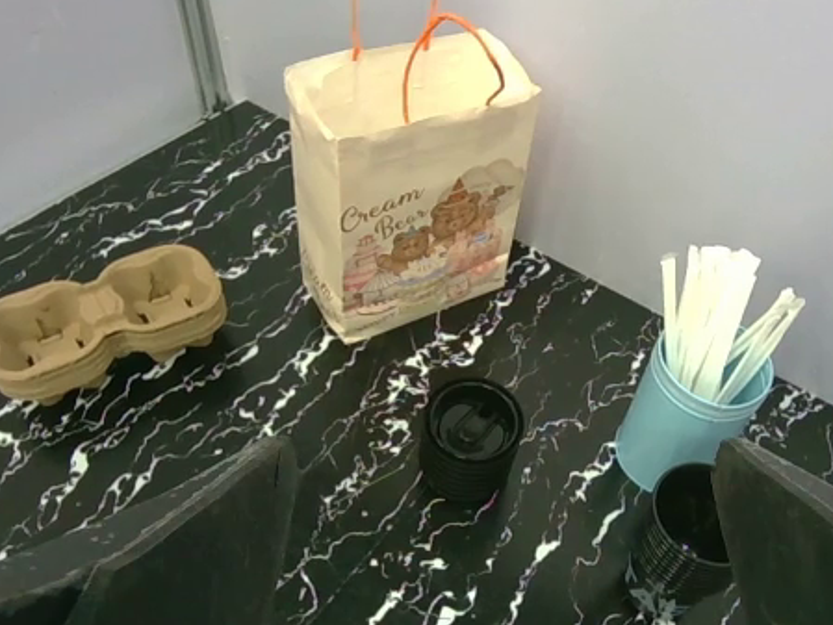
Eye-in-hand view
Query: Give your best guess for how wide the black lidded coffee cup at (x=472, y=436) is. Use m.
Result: 0.084 m
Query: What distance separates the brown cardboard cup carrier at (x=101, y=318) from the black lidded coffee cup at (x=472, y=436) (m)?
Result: 0.367 m
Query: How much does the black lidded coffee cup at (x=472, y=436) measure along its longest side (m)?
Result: 0.120 m
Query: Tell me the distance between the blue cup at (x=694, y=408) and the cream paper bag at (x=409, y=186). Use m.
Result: 0.322 m
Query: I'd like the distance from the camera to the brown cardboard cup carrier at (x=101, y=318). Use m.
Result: 0.678 m
